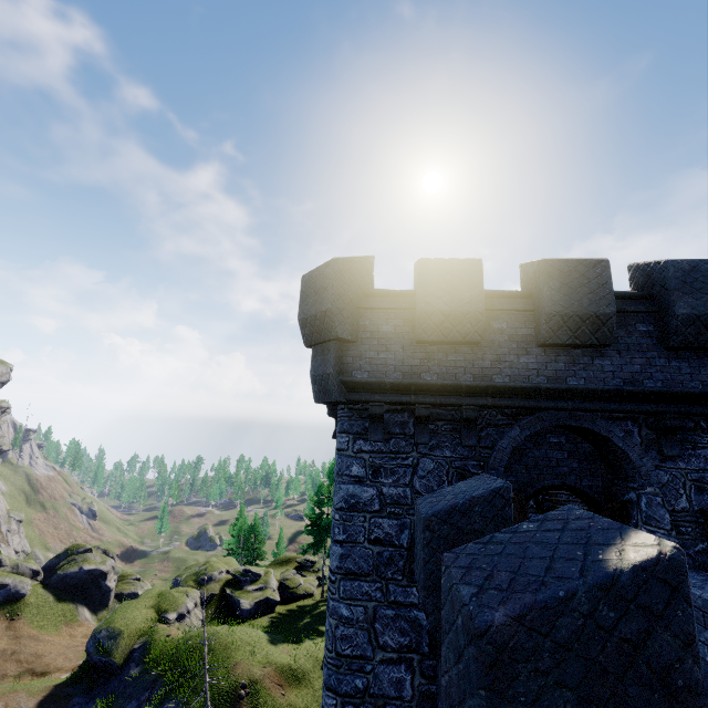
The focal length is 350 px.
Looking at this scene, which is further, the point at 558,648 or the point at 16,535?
the point at 16,535

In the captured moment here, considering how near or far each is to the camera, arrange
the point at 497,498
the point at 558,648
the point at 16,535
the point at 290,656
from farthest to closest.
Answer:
the point at 16,535
the point at 290,656
the point at 497,498
the point at 558,648

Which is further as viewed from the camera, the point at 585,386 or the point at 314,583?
the point at 314,583

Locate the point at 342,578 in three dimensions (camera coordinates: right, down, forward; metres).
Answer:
(-0.24, 4.64, 7.33)

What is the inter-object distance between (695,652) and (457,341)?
5828mm

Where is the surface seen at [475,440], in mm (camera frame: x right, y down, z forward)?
(2576, 1847, 7527)

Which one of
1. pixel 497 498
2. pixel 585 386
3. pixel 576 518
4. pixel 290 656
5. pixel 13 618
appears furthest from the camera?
pixel 13 618

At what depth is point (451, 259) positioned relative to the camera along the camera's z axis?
7.62 m

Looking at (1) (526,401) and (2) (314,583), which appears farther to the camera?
(2) (314,583)

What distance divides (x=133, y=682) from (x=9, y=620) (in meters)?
18.1

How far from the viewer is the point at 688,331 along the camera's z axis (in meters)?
7.01

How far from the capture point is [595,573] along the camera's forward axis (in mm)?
2154

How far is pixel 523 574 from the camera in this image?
2453mm

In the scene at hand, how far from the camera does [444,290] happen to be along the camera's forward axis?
7.47 metres

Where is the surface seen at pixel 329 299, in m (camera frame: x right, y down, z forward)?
(-0.54, -1.18, 7.64)

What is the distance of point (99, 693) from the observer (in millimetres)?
20500

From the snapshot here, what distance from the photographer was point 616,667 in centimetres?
199

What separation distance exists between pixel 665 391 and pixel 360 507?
663 centimetres

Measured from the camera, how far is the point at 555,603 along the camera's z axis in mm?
2086

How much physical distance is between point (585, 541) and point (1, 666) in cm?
3958

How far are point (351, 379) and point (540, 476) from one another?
5077 mm

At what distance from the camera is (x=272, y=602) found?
29.6 meters

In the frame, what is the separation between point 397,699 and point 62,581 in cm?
4178
